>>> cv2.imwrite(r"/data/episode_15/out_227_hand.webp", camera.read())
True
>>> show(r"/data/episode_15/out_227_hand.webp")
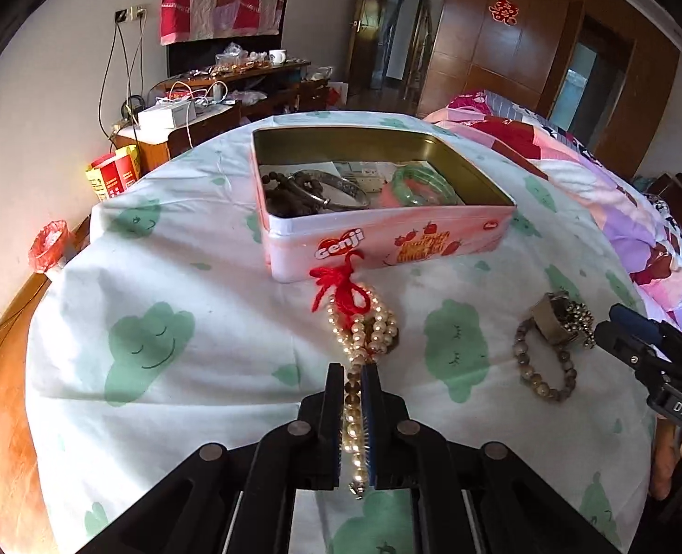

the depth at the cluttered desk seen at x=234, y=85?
115.6cm.
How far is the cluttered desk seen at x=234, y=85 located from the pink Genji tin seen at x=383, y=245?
149.7cm.
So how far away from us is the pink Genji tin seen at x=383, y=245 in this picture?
17.7cm.
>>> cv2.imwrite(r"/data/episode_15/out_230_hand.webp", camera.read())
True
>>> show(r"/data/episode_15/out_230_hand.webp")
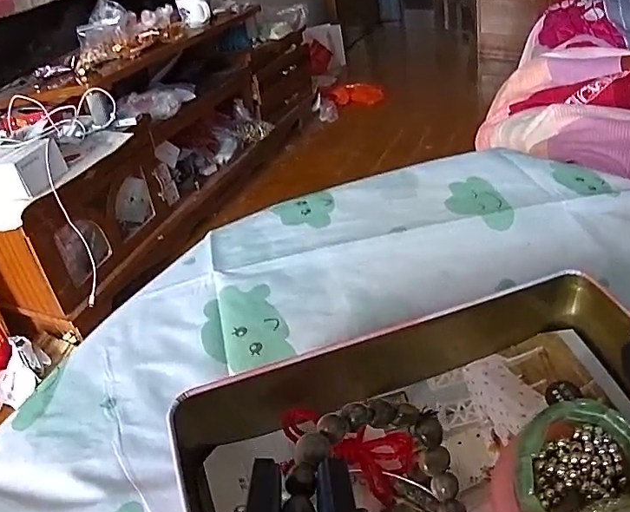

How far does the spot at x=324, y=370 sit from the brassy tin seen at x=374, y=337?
2.5cm.
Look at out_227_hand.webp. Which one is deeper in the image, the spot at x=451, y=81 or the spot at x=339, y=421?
The spot at x=451, y=81.
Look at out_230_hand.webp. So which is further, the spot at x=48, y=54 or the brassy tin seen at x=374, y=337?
The spot at x=48, y=54.
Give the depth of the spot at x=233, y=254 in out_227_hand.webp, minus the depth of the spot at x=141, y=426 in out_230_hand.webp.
-5.2cm.
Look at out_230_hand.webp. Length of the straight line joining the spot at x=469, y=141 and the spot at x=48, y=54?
147.2cm.
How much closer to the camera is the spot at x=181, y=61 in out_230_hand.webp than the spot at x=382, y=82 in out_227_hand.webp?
203.4cm.
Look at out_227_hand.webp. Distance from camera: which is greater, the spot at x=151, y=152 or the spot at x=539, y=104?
The spot at x=539, y=104.
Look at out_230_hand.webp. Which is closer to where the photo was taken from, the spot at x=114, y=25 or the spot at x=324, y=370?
The spot at x=324, y=370.
